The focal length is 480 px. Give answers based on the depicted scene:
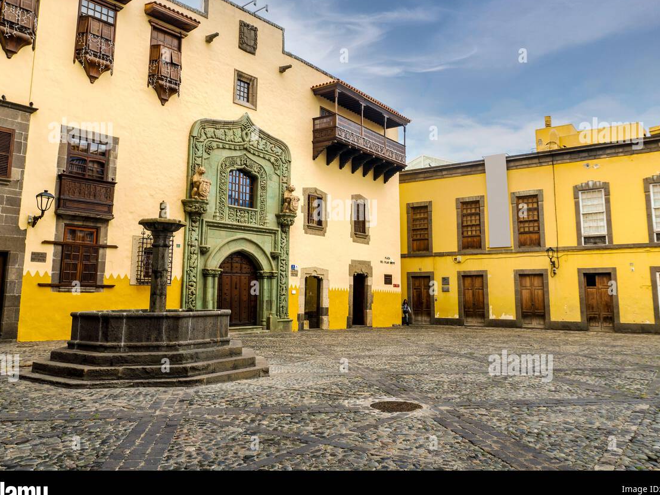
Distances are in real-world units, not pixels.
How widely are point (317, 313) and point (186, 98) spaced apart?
33.1ft

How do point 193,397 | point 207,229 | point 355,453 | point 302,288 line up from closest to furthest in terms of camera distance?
point 355,453 → point 193,397 → point 207,229 → point 302,288

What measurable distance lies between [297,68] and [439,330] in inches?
514

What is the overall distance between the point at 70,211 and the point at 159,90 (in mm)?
4971

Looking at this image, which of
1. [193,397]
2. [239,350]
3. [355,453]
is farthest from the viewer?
[239,350]

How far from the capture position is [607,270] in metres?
20.9

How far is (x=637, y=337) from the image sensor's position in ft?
58.5

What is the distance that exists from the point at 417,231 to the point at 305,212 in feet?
27.3

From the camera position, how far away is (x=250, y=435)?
4.79 m

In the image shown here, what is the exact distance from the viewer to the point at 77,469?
381cm

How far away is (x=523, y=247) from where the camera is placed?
22875 millimetres

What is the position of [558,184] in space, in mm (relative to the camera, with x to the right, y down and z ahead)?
(10893, -2984, 22351)

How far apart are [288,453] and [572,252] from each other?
2100cm

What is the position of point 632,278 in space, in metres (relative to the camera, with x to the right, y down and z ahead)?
(13.17, 1.35, 20.36)

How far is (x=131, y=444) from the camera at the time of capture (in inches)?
177

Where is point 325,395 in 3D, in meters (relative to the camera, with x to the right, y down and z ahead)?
(-0.06, 2.10, 6.82)

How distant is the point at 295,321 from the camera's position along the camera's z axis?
19.4 meters

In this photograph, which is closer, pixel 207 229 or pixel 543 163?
pixel 207 229

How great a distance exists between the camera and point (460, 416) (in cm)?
565

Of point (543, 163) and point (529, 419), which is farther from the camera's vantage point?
point (543, 163)

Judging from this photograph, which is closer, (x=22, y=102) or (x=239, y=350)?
(x=239, y=350)

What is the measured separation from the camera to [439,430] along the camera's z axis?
5053 mm

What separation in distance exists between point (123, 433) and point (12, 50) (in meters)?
12.3
